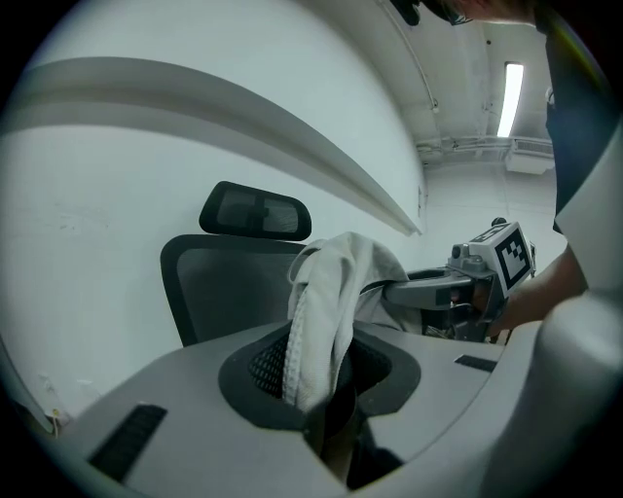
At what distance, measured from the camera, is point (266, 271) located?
1.520ft

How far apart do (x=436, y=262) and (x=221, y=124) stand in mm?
3467

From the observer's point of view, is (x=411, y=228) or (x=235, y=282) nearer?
(x=235, y=282)

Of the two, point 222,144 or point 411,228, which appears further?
point 411,228

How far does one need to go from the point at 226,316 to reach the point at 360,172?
0.942 meters

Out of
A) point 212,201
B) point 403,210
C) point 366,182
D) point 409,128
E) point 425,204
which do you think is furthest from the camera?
point 425,204

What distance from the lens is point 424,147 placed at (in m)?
2.052

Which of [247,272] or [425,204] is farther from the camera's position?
[425,204]

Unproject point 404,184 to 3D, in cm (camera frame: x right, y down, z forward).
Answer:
(101.5, -71.0, 138.4)

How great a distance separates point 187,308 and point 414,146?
3275 mm

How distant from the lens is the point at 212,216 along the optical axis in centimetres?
33.9

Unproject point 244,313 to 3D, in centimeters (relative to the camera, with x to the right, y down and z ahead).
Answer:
(-21.1, 20.5, 41.7)

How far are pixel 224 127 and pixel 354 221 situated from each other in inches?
35.88

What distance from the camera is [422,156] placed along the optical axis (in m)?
2.309

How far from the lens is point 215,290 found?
359 millimetres

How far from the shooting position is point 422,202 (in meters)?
2.349

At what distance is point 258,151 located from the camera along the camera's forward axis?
1.656ft

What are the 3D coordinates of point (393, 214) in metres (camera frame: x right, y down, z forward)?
(0.961, -0.404, 1.576)

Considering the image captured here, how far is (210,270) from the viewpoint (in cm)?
35.1

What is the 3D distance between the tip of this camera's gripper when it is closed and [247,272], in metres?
0.376

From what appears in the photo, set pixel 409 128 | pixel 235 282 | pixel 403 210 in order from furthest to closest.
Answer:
pixel 409 128, pixel 403 210, pixel 235 282

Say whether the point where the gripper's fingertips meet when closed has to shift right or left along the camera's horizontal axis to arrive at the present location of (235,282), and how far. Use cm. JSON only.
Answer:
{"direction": "left", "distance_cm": 23.4}

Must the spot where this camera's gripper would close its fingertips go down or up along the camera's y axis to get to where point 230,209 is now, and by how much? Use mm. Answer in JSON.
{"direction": "up", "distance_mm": 166}

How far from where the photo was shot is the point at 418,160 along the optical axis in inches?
83.00

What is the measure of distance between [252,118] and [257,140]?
9.1 centimetres

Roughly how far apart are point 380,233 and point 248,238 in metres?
1.262

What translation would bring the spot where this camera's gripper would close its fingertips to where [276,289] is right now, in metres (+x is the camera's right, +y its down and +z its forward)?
(-0.128, 0.086, 0.376)
